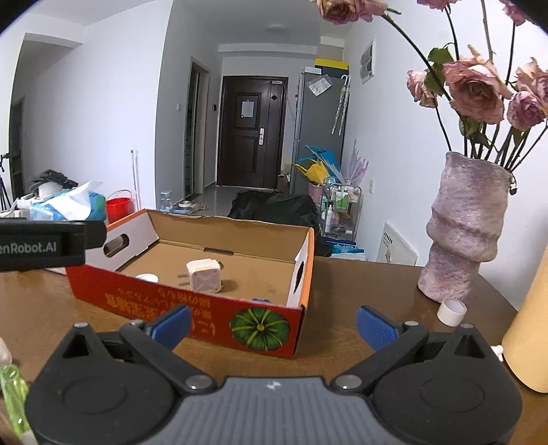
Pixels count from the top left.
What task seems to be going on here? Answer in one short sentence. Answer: You seem to be putting small items into an open box on the table, or taking them out.
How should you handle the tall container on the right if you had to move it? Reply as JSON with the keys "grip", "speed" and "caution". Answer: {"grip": "hold the body firmly from both sides", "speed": "slow", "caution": "keep it upright because it is top-heavy and may be fragile"}
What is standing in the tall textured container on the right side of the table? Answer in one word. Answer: Flowers
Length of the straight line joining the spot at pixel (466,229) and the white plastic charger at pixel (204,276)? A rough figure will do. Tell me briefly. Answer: 38 cm or so.
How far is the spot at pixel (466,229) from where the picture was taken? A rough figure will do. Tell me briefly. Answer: Estimated at 29 cm.
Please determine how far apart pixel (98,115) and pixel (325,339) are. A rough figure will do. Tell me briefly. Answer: That's roughly 320 cm.
